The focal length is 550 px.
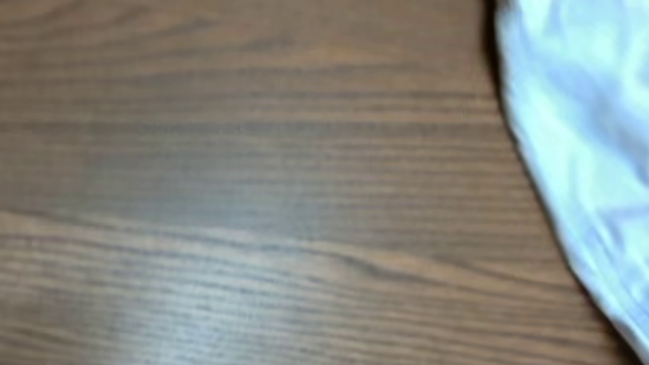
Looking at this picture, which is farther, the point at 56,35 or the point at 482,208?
the point at 482,208

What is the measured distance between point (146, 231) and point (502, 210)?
205mm

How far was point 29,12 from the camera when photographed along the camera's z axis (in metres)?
0.263

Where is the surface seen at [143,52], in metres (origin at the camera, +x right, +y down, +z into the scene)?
(-0.096, -0.068, 0.279)

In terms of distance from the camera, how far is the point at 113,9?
281 millimetres

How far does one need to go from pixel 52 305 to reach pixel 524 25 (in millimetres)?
337

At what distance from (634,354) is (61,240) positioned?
12.76 inches

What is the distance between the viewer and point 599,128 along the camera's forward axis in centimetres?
38.6

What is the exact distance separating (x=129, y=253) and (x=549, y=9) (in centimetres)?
32.8

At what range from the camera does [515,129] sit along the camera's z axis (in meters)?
0.359

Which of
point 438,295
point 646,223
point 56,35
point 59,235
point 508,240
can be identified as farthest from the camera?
point 646,223

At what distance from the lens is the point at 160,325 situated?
0.239 m

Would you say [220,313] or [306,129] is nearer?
[220,313]

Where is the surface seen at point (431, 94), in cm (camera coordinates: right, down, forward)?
(6.3, -5.3, 34.3)

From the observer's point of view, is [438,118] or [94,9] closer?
[94,9]

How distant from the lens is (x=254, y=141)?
28.8 cm

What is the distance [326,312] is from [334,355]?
0.021 meters

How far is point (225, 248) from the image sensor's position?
0.263 m

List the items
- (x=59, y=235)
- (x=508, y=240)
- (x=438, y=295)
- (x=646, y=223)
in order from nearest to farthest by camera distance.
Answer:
(x=59, y=235) → (x=438, y=295) → (x=508, y=240) → (x=646, y=223)

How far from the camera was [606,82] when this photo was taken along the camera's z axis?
40.1 cm

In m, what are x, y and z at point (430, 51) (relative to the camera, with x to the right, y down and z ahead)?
(0.063, -0.081, 0.354)

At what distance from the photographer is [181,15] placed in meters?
0.295

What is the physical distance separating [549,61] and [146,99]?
0.879 feet
